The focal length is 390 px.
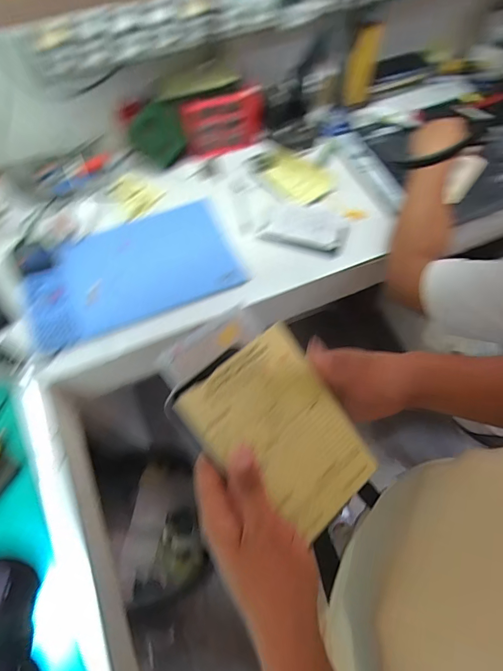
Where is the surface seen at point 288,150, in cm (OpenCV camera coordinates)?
(7.6, -38.3, 80.1)

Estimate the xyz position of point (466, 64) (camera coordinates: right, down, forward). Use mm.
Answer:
(512, -646, 922)

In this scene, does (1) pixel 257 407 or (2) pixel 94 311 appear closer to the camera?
(1) pixel 257 407

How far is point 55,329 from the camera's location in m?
0.638

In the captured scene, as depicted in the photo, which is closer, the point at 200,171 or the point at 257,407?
the point at 257,407

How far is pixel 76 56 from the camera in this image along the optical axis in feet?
1.816

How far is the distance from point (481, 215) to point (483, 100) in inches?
12.89

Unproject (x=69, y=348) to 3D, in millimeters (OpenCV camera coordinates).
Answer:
(-297, 21, 633)

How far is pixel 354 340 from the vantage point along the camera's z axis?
1263mm

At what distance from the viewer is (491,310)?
55.2 centimetres

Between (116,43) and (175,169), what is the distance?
0.249m

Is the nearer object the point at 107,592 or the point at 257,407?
the point at 257,407

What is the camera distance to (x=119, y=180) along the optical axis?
75.9cm

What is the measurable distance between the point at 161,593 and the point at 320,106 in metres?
1.119

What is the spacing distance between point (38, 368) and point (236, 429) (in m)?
0.459

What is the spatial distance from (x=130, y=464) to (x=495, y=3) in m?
1.305

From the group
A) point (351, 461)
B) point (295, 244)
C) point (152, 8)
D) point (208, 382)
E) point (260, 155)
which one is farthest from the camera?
point (260, 155)

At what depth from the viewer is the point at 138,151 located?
78.9cm

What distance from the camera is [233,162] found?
821 millimetres

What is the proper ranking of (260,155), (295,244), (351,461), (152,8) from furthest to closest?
(260,155), (295,244), (152,8), (351,461)

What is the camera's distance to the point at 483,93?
0.913m

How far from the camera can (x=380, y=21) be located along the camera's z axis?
73.4 centimetres

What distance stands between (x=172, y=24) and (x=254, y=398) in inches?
22.28
